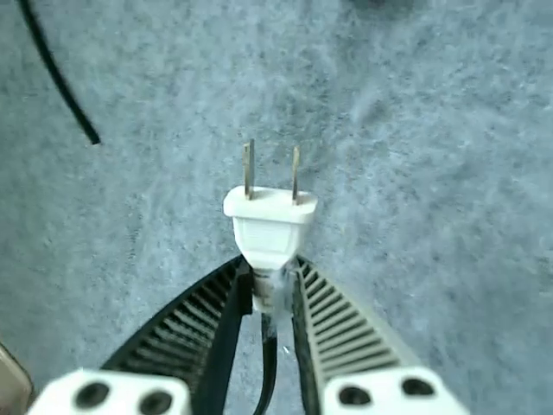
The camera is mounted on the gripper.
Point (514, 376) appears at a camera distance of 14.9 centimeters.
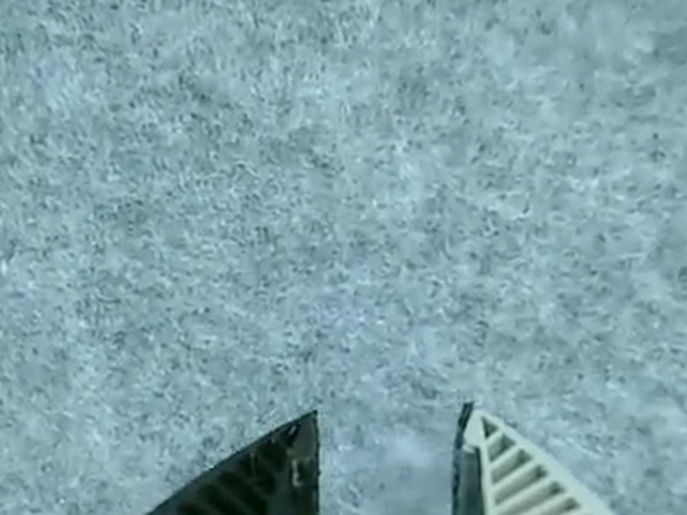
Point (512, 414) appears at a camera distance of 12.6 centimeters.
